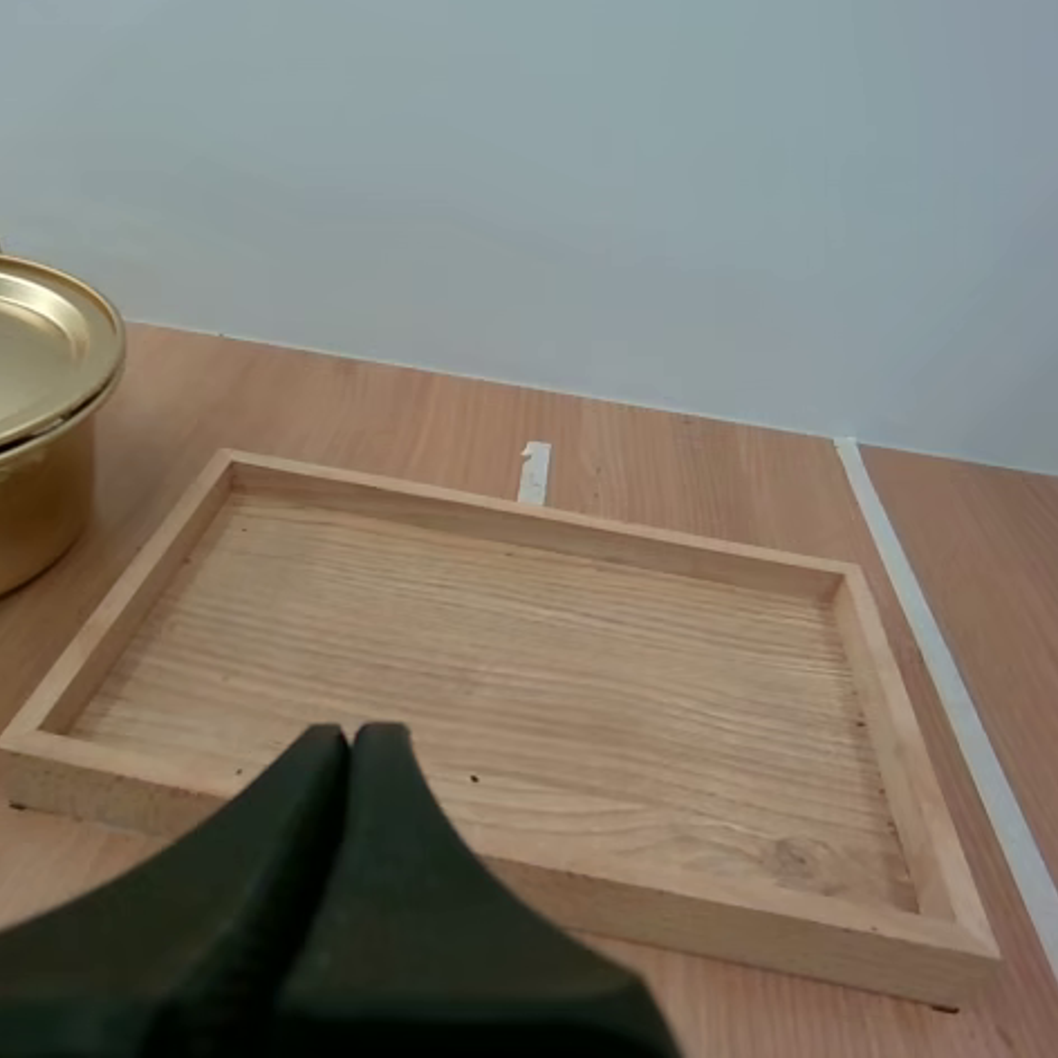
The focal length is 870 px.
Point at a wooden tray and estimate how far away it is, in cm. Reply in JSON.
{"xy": [496, 653], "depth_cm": 30.0}
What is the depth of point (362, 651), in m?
0.294
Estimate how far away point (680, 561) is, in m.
0.341
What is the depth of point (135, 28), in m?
0.407
